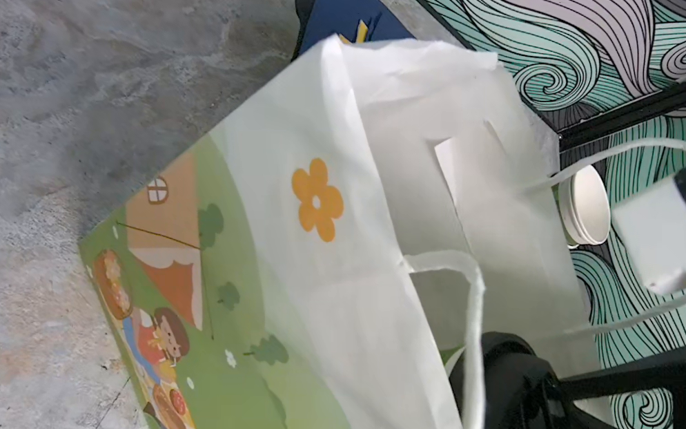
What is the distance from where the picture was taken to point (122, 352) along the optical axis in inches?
13.12

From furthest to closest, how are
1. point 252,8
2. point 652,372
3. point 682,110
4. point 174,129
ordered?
1. point 682,110
2. point 252,8
3. point 174,129
4. point 652,372

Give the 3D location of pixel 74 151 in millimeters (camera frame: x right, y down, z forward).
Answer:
(-173, -37, 354)

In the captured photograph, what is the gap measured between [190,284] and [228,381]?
0.046 metres

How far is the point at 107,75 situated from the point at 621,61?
751 millimetres

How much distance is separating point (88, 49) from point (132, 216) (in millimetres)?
172

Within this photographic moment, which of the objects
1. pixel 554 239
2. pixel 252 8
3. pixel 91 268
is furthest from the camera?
pixel 252 8

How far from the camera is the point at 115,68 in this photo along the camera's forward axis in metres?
0.384

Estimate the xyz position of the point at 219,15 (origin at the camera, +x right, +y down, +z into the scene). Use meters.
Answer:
(-0.102, -0.161, 0.450)

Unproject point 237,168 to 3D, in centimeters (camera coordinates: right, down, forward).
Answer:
(-3.7, -1.5, 18.4)

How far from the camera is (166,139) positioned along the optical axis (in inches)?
15.49

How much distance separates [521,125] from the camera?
0.235 meters

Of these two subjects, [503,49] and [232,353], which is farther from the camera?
[503,49]

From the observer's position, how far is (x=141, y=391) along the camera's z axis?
32.4 centimetres

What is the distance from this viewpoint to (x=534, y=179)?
239mm

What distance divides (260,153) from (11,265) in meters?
0.227

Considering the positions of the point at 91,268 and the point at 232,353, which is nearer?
the point at 232,353

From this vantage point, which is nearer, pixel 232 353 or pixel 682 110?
pixel 232 353

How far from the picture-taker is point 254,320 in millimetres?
197

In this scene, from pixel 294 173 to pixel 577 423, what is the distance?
0.542ft

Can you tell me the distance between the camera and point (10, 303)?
313 mm

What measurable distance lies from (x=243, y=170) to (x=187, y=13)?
0.987 ft

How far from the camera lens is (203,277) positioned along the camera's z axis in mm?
220
